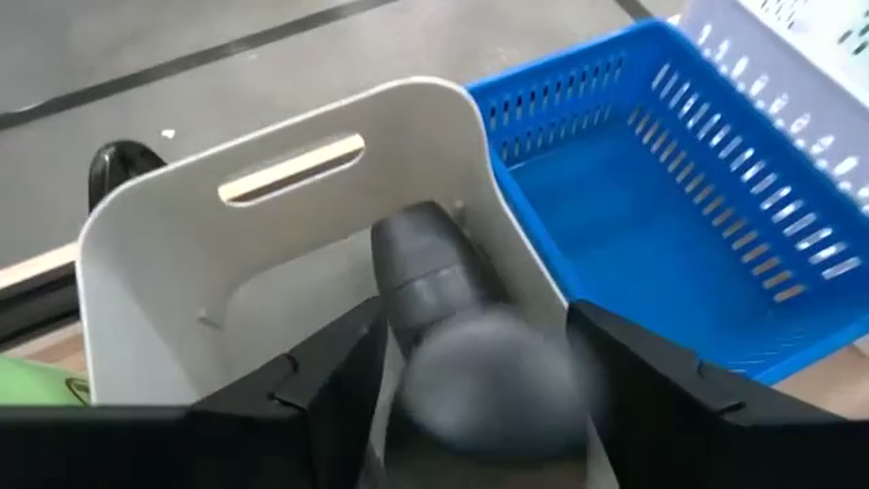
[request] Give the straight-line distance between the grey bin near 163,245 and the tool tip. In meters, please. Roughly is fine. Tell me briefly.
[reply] The grey bin near 163,245 lies roughly 0.12 m from the fingertips.
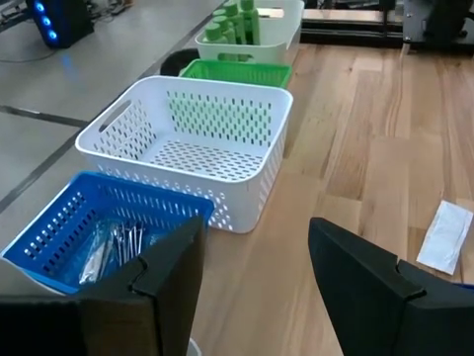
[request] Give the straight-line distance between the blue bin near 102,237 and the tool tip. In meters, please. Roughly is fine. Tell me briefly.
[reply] The blue bin near 102,237 lies roughly 0.26 m from the fingertips.
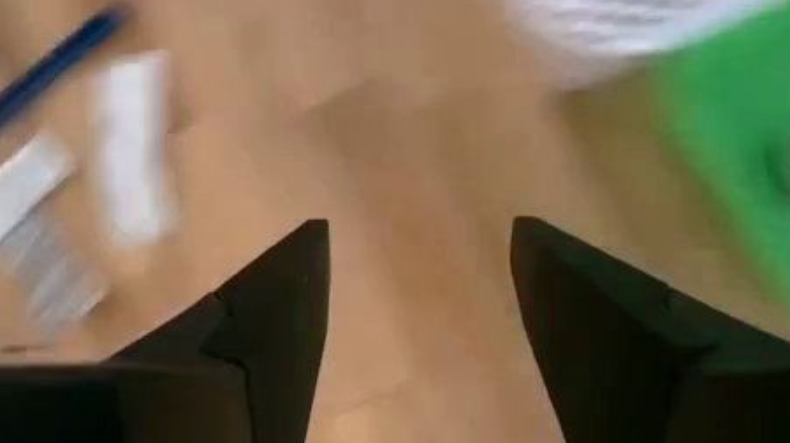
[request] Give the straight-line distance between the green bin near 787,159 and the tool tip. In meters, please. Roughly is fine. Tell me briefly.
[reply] The green bin near 787,159 lies roughly 0.17 m from the fingertips.
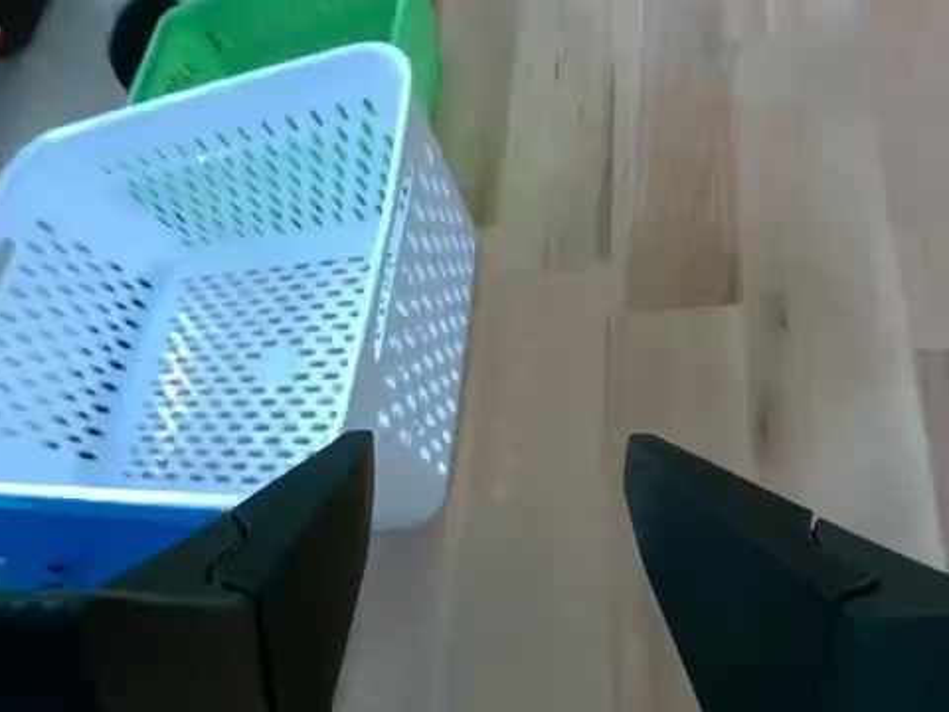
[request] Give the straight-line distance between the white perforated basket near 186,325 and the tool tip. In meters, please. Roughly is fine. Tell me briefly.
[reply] The white perforated basket near 186,325 lies roughly 0.24 m from the fingertips.
